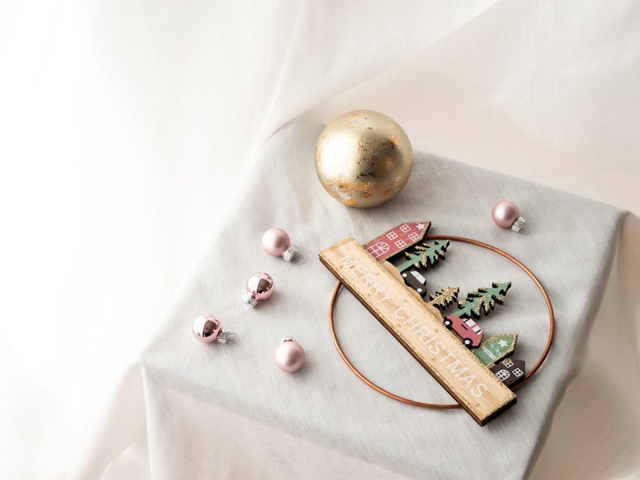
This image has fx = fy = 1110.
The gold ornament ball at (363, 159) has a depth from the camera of 98.6 centimeters.
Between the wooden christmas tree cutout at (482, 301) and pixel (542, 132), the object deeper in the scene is pixel (542, 132).
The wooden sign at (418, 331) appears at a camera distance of 93.0 centimeters.
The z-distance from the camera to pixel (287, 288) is 97.4 centimeters.
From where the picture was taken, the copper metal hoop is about 89.5 centimeters away.
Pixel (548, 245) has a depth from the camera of 100.8 centimeters.
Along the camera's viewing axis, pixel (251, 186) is 105.8 centimeters out.
